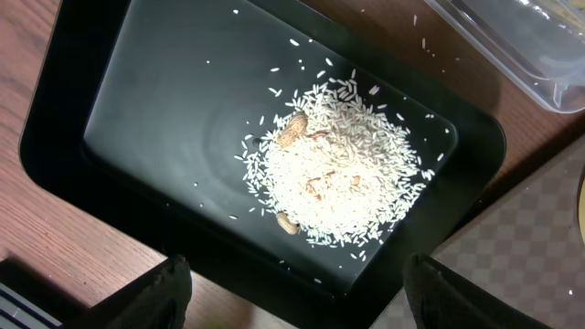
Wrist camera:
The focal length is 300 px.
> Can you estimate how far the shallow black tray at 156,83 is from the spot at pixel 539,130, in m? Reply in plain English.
Taking depth into account, the spot at pixel 539,130 and the shallow black tray at 156,83 are 0.273m apart.
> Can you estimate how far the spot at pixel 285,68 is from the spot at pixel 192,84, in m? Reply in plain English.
Taking depth into account, the spot at pixel 192,84 and the spot at pixel 285,68 are 0.069m apart.
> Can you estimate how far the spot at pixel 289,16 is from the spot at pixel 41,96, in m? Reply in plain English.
Taking depth into account, the spot at pixel 41,96 and the spot at pixel 289,16 are 0.170m apart.
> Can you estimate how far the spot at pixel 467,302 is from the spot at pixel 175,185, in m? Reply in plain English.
Taking depth into account, the spot at pixel 175,185 and the spot at pixel 467,302 are 0.218m apart.
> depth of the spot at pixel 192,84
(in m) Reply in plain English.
The spot at pixel 192,84 appears at a camera distance of 0.215m.
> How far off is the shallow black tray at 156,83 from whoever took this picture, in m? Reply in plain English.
Seen from the camera, the shallow black tray at 156,83 lies at a depth of 0.217m.
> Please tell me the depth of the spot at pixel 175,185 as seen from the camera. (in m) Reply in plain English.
The spot at pixel 175,185 sits 0.236m from the camera.
